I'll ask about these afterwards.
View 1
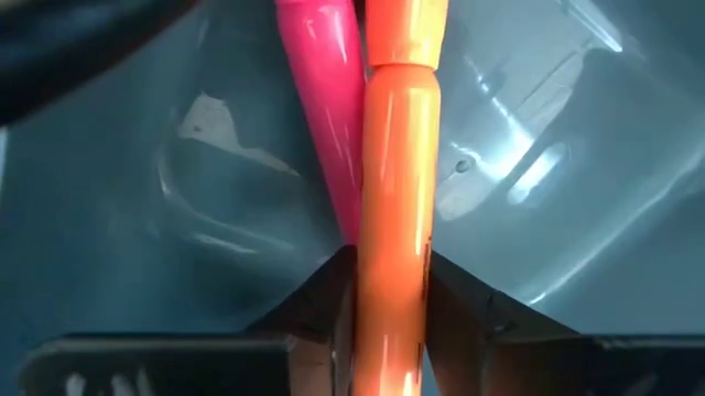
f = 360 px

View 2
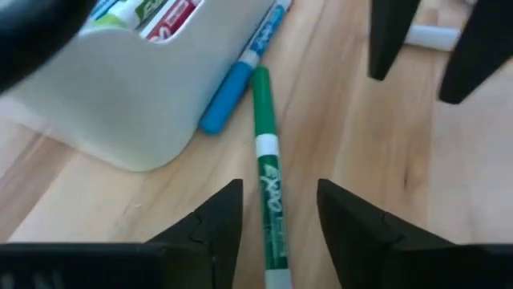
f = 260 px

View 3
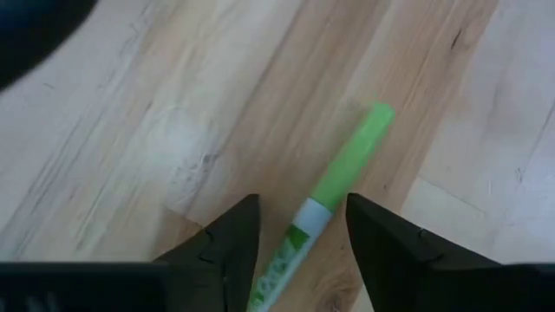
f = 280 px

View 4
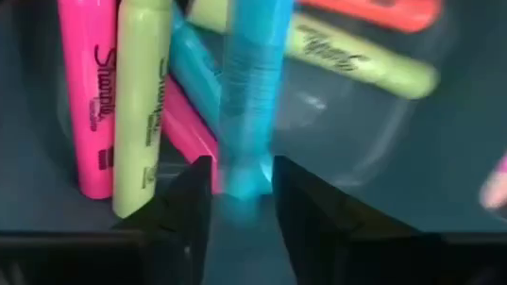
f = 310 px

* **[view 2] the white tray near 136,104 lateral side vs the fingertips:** left
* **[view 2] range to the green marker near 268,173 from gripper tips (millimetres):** 15
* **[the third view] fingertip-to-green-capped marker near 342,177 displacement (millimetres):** 14 right, then 12 up, then 3 forward
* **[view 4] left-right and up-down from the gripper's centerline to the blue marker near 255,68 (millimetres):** 1 right, then 38 up
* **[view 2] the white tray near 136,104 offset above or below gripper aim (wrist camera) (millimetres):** 38 up
